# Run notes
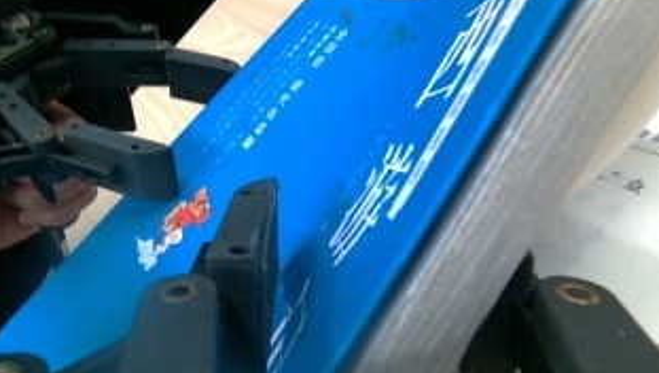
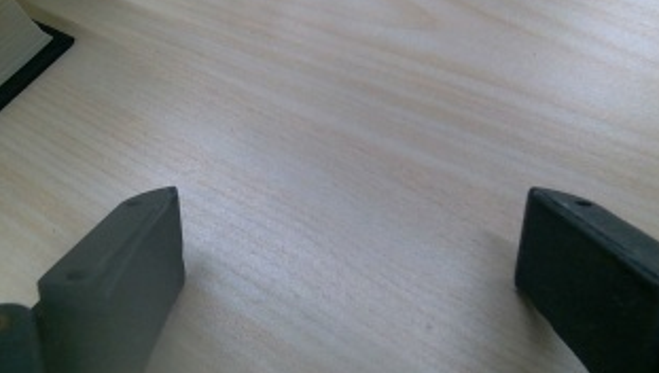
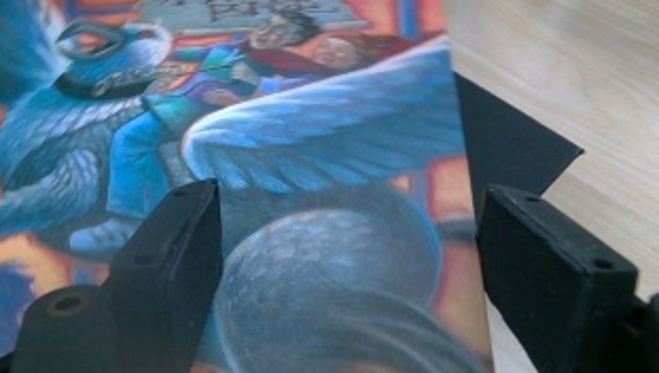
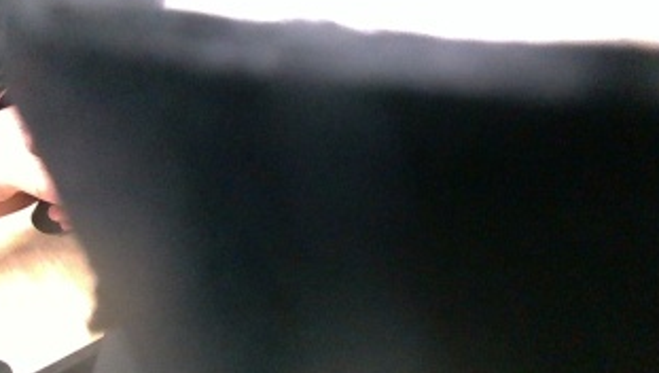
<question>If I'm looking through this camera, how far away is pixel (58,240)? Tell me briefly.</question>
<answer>The camera is 31.2cm from pixel (58,240).</answer>
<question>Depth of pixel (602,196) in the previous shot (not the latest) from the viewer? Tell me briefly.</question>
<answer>Close to 17.7cm.</answer>
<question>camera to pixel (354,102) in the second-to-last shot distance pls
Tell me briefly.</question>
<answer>Somewhere near 12.9cm.</answer>
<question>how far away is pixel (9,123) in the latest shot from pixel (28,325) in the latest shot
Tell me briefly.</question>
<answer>They're about 11.7cm apart.</answer>
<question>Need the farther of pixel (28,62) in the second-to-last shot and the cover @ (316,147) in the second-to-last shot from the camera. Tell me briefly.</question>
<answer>Looks like pixel (28,62) in the second-to-last shot.</answer>
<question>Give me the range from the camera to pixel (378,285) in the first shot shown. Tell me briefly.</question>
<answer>About 6.9cm.</answer>
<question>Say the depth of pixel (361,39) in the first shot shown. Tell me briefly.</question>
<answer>Its depth is about 15.8cm.</answer>
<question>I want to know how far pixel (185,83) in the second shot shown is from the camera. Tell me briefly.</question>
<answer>It's roughly 13.1cm from the lens.</answer>
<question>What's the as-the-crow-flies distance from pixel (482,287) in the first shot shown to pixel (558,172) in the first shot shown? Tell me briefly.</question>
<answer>Roughly 2.0cm.</answer>
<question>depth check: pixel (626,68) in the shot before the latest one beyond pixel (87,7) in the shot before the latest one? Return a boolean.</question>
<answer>true</answer>
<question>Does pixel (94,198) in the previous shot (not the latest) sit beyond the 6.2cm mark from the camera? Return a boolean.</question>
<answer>true</answer>
